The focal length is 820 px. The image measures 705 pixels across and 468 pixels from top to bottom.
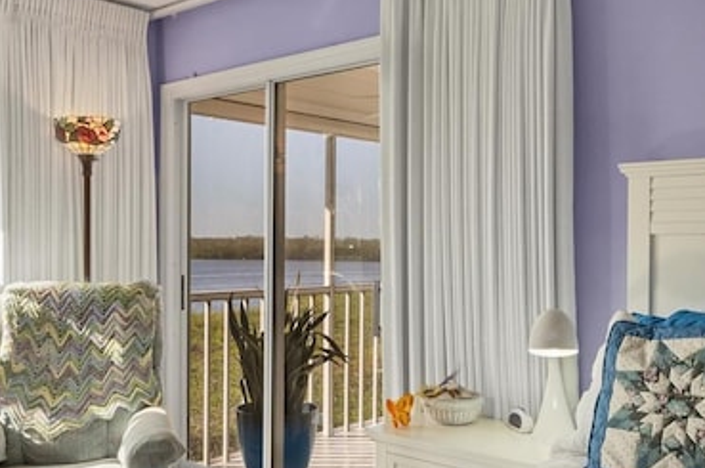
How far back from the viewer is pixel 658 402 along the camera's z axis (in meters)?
1.92

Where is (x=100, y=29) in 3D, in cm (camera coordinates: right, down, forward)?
(-128, -104, 415)

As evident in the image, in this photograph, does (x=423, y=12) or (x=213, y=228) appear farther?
(x=213, y=228)

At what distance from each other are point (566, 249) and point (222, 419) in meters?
2.21

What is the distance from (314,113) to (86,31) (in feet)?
4.23

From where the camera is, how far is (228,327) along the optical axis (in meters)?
4.14

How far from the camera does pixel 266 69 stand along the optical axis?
3.85m

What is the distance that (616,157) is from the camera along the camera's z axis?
8.91ft

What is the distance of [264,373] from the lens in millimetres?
3880

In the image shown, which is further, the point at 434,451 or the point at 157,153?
the point at 157,153

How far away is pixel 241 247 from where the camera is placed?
4.08 meters

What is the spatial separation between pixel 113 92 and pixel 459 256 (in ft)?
7.12

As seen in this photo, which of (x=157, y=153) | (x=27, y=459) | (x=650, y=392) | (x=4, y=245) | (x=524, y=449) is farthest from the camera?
(x=157, y=153)

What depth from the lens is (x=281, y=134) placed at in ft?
12.8

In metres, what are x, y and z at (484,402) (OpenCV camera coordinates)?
(0.48, 0.61, 2.96)

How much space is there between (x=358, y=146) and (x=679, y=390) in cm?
198

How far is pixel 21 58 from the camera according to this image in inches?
151

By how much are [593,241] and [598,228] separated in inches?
1.9

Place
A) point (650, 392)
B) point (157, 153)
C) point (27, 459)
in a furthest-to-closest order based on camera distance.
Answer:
point (157, 153), point (27, 459), point (650, 392)

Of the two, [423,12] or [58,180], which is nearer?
[423,12]

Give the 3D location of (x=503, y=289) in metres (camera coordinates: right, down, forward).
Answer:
(0.54, 0.20, 2.91)

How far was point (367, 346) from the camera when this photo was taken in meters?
3.59

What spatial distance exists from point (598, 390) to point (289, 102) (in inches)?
86.8
